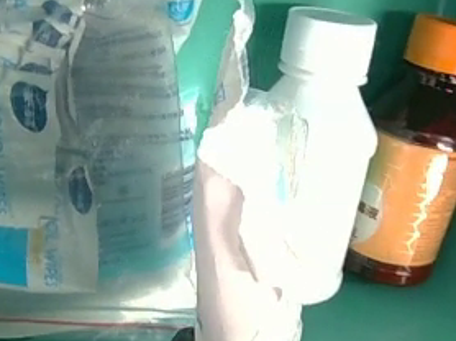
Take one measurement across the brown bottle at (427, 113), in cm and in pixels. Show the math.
Actual size ~ 9.9 cm
Edge pixels: (399, 284), (443, 18)
Size in pixels = sqrt((443 - 399)**2 + (284 - 18)**2) = 270 px
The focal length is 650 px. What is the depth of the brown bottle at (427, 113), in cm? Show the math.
Distance from the camera = focal length * actual size / size in pixels = 650 * 9.9 / 270 = 23.8 cm
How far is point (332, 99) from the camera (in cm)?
20.8
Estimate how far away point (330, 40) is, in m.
0.197
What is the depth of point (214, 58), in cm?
22.0
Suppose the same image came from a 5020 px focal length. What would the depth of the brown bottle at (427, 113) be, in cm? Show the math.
Distance from the camera = focal length * actual size / size in pixels = 5020 * 9.9 / 270 = 184.1 cm
